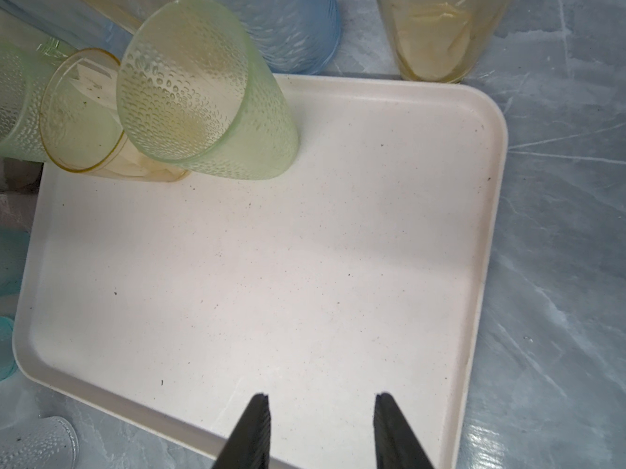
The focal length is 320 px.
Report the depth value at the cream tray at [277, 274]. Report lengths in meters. approximately 0.240 meters
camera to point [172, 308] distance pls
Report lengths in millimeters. approximately 268 millimeters
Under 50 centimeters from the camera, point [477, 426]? yes
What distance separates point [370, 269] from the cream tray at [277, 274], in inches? approximately 2.8 inches
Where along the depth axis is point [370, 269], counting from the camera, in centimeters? approximately 22.0 centimeters
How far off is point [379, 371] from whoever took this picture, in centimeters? approximately 21.4 centimeters
